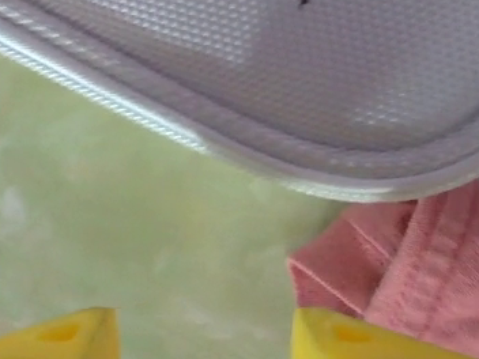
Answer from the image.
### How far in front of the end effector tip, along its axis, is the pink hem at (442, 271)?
About 4.5 centimeters

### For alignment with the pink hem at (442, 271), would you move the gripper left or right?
Right

